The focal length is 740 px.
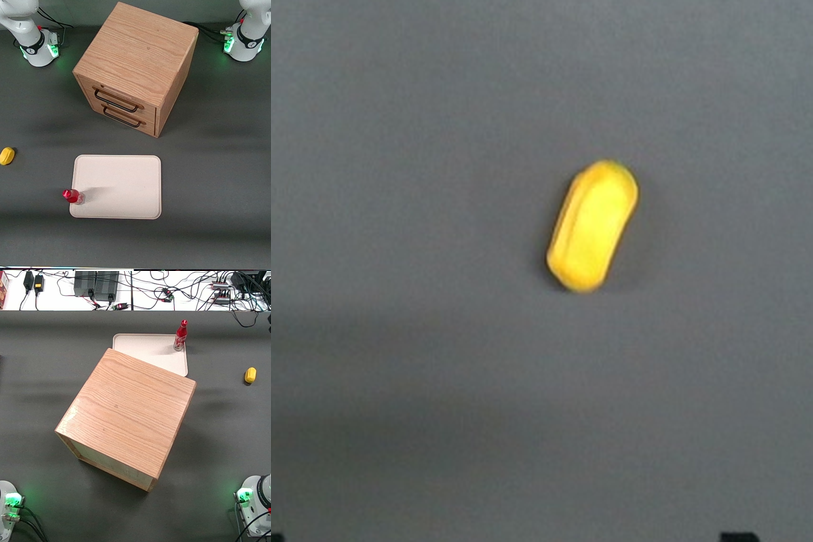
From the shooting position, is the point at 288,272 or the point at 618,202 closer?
the point at 618,202

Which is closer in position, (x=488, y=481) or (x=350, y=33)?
(x=350, y=33)

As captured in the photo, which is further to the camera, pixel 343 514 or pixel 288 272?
pixel 343 514

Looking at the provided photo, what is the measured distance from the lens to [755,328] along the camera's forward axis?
0.503 m

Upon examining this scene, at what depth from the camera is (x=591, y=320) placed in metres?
0.498

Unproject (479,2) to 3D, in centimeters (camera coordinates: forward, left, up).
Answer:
(45.7, 3.9, 16.5)

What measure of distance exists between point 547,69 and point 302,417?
0.288m

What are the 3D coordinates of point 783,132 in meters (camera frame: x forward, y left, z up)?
(0.478, -0.157, 0.090)

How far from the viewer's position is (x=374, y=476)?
1.693 feet

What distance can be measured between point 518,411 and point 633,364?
0.086 metres

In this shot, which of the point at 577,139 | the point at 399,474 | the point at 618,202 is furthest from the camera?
the point at 399,474

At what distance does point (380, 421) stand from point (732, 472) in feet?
0.833

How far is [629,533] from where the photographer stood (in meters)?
0.531

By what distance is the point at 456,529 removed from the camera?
0.526 m

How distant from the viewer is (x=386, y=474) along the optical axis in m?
0.516

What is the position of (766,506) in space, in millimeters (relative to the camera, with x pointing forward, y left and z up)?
(531, -165, -173)

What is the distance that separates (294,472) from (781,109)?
1.358ft

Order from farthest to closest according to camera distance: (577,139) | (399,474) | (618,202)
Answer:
(399,474) → (577,139) → (618,202)

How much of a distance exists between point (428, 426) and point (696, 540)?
0.215 metres

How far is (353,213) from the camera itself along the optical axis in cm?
47.9

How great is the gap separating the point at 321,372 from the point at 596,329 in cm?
19.1

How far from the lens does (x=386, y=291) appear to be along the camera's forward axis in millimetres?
490

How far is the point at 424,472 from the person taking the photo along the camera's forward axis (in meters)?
0.517
